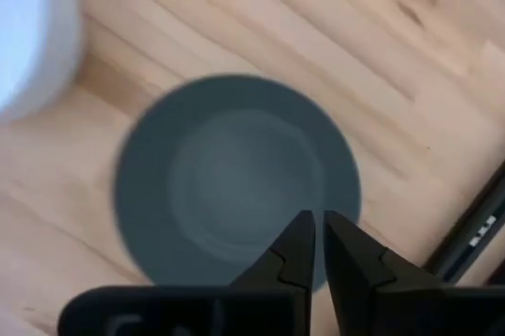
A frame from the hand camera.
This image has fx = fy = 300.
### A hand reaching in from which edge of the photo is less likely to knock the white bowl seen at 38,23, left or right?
right

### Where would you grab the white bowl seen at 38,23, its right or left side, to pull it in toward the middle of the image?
right

